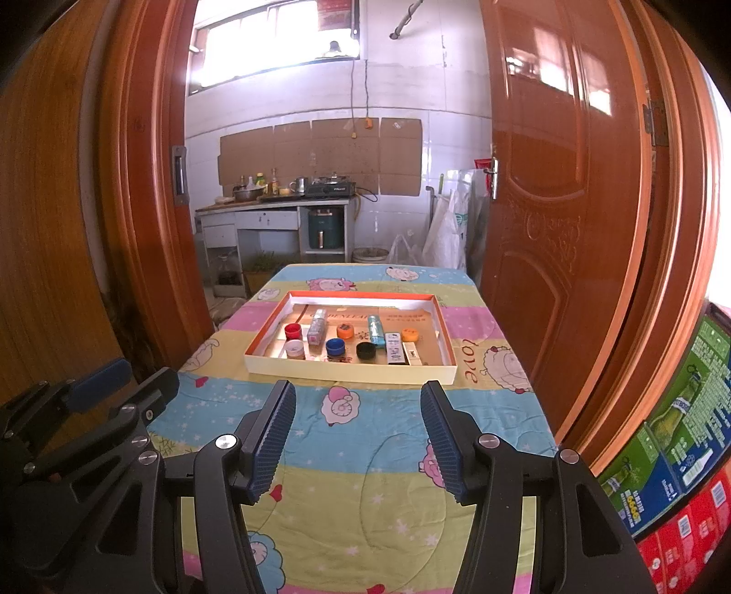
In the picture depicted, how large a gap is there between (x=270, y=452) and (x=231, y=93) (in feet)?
9.523

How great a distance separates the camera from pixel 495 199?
3.346 feet

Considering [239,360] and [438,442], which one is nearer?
[438,442]

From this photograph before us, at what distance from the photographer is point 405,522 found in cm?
20.2

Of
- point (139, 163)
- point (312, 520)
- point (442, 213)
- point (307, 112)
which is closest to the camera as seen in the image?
point (312, 520)

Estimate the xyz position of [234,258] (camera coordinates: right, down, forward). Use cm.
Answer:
(-100.5, -43.2, 206.0)

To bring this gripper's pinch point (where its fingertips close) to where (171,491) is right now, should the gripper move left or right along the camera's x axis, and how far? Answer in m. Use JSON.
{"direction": "left", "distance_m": 0.060}

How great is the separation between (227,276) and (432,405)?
7.768 ft

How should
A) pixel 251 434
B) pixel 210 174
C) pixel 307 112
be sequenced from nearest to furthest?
1. pixel 251 434
2. pixel 307 112
3. pixel 210 174

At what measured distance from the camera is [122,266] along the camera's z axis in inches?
11.46

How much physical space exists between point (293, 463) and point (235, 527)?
0.245m

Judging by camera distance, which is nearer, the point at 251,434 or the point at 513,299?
the point at 251,434

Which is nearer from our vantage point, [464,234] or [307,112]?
[464,234]

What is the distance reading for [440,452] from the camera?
3.44 inches

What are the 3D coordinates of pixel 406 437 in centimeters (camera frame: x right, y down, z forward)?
(5.2, 14.1, 29.3)

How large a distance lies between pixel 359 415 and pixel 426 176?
85.73 inches

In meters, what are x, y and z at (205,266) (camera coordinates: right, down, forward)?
(-1.352, -0.406, 2.173)

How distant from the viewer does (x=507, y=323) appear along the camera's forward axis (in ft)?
3.133

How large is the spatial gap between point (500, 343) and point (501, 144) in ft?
2.934

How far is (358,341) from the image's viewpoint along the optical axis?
18.04 inches

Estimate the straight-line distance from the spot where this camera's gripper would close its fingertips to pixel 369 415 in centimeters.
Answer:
21.4

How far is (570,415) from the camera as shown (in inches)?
20.85

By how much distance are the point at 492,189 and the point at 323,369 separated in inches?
42.85

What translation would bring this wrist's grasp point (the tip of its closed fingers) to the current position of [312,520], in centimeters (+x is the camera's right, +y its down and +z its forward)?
(-4.5, 15.3, 7.6)

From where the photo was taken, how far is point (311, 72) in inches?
66.81

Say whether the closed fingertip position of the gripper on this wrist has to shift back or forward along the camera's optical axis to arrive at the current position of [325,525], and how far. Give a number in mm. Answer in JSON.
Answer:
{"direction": "forward", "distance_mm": 71}

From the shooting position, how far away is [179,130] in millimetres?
314
